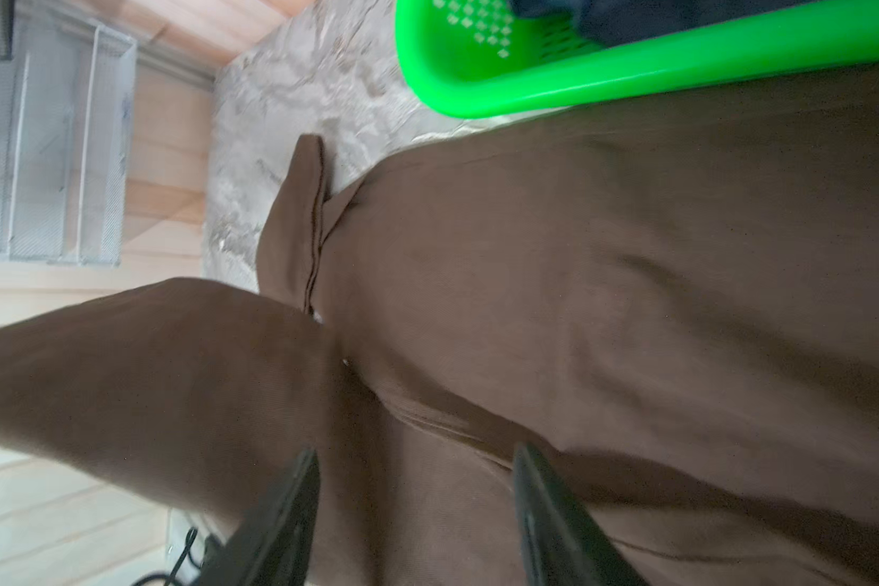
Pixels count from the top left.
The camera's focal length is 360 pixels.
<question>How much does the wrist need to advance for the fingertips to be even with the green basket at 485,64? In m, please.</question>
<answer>0.189 metres</answer>
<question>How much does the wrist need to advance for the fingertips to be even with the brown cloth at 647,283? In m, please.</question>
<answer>0.109 metres</answer>
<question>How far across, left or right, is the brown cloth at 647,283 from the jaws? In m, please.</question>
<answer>right 0.133 metres</answer>
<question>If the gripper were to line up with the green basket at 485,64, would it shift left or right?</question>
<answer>right</answer>
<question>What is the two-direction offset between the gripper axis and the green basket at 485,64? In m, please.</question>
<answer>right 0.048 metres, then up 0.090 metres</answer>
